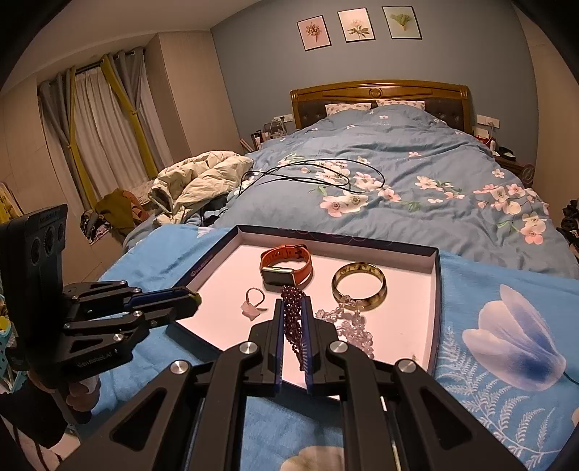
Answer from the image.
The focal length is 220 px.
**What depth does the camera see the spot at pixel (331, 286) at?
[A] 59 cm
[B] 91 cm
[C] 38 cm
[D] 25 cm**
[D] 25 cm

**Less than 80 cm between the lens and the spot at pixel (476, 202)?
[A] Yes
[B] No**
[A] Yes

**Who's closer to the camera, the spot at pixel (404, 109) or the spot at pixel (232, 78)?
[A] the spot at pixel (232, 78)
[B] the spot at pixel (404, 109)**
[B] the spot at pixel (404, 109)

**For the log: distance between the spot at pixel (404, 109) and the spot at pixel (476, 202)?
[A] 408 cm
[B] 198 cm
[C] 284 cm
[D] 138 cm**
[D] 138 cm

**Need the farther of the spot at pixel (199, 366) and the spot at pixel (227, 241) from the camera.
[A] the spot at pixel (227, 241)
[B] the spot at pixel (199, 366)**
[A] the spot at pixel (227, 241)

